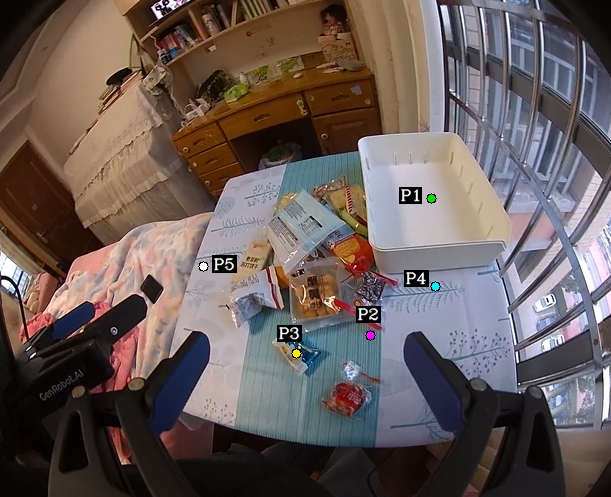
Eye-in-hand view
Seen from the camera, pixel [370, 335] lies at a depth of 34 cm.
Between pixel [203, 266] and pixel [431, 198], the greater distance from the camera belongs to pixel [203, 266].
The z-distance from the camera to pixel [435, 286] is 35 cm.
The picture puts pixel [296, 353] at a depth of 33 cm.
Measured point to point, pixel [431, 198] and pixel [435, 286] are 21 cm apart.
